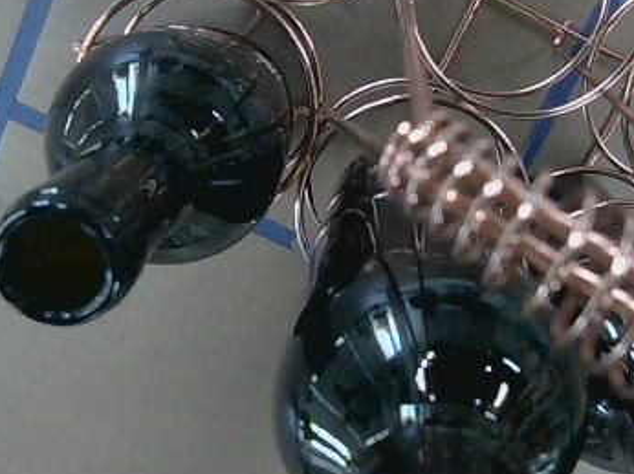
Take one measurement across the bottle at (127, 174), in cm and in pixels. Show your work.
Real span ≈ 6.5 cm
Endpoints: (47, 137), (250, 230)
Apparent span = √((250 − 47)² + (230 − 137)²) = 223 px
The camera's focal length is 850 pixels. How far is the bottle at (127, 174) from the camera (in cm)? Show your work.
Distance from the camera = focal length × real span / apparent span = 850 × 6.5 / 223 = 24.8 cm
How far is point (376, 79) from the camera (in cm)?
40.5
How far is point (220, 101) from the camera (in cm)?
24.1
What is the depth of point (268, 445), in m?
0.463
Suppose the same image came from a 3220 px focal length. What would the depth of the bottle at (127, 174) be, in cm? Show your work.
Distance from the camera = focal length × real span / apparent span = 3220 × 6.5 / 223 = 93.9 cm
